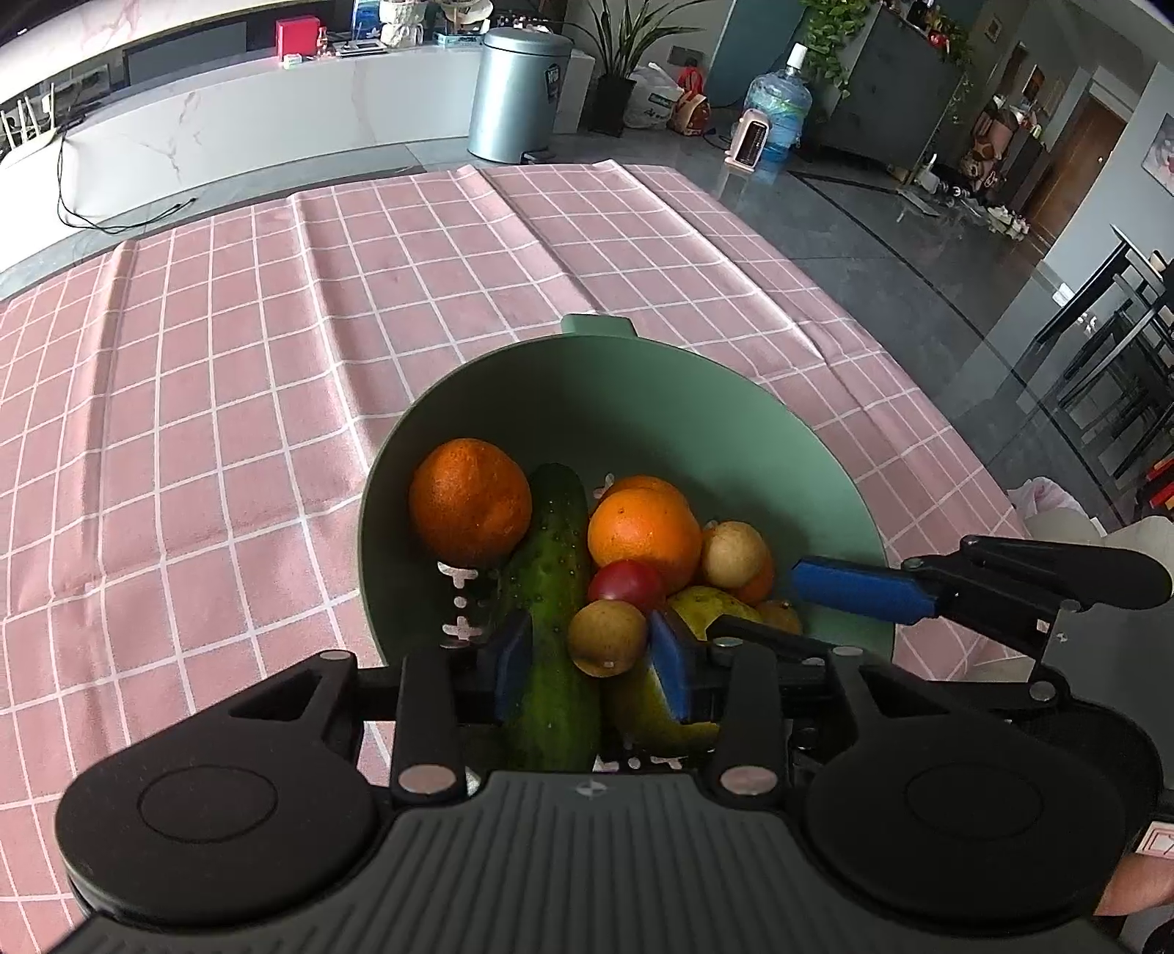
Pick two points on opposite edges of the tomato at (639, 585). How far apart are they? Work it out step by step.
True size: about 2.5 cm
Edges: (593, 576), (667, 591)
Size in the image = sqrt((667 - 593)^2 + (591 - 576)^2) = 76 px
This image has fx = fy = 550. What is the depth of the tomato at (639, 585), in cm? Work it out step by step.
Distance from the camera = focal length * true size / size in the image = 550 * 2.5 / 76 = 18.1 cm
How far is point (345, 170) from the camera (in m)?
1.202
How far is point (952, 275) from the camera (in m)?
1.912
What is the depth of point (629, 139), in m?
1.704
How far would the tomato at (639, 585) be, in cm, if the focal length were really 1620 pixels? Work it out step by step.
Distance from the camera = focal length * true size / size in the image = 1620 * 2.5 / 76 = 53.3 cm
